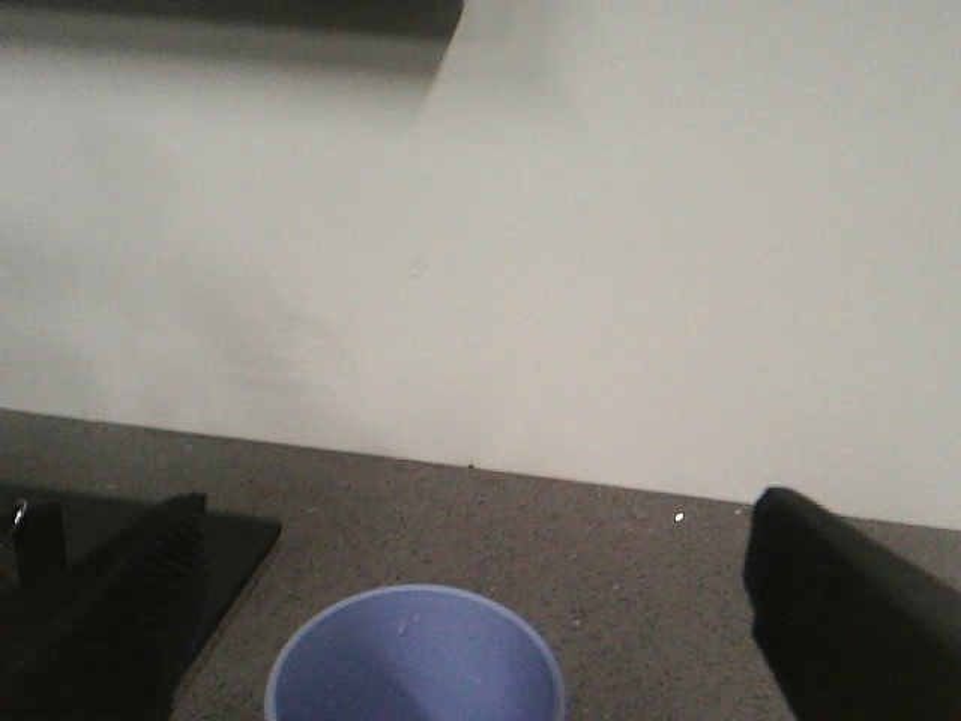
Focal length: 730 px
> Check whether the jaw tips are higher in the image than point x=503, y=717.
yes
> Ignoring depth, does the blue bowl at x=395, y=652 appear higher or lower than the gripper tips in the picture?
lower
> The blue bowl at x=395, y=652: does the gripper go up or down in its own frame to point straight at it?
down
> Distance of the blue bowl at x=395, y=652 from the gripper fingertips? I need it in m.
about 0.16 m
